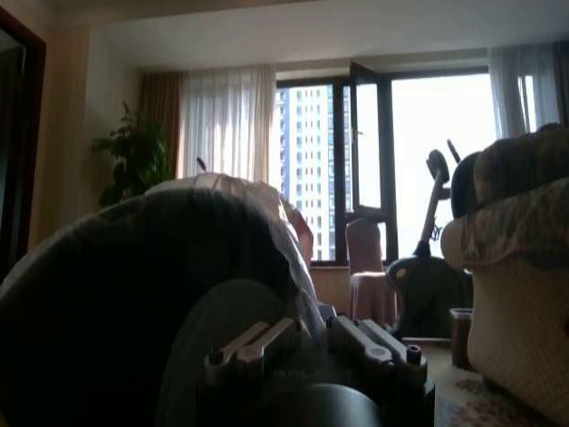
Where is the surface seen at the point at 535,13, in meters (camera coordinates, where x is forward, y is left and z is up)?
(2.785, -2.399, 1.433)

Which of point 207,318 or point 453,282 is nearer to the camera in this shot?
point 207,318

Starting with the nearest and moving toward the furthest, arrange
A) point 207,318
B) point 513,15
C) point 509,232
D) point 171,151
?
point 207,318
point 509,232
point 513,15
point 171,151

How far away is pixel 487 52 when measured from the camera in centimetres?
339.9

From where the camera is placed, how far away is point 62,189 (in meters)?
2.735

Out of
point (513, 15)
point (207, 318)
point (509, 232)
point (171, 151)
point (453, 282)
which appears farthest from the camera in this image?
point (171, 151)

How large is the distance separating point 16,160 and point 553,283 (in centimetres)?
374.1

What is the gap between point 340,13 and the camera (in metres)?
2.778

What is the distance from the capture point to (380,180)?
3558 millimetres

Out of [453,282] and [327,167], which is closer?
[453,282]

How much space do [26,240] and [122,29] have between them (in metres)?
1.733

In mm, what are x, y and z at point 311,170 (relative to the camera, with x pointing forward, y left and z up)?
(3690, -332, 396)

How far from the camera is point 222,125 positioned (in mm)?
3705

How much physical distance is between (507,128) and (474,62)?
73.4cm

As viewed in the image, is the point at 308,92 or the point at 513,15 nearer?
the point at 513,15

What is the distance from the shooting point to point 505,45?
3.251 meters

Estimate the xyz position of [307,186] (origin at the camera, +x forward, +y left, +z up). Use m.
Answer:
(3.671, -0.285, 0.251)

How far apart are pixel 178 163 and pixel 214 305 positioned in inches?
146.39

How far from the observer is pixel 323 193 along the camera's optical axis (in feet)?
11.985

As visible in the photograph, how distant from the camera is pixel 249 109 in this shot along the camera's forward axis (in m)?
3.667

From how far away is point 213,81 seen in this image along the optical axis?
12.439 feet

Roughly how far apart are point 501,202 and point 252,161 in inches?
109.63

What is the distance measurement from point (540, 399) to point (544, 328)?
19.6 centimetres
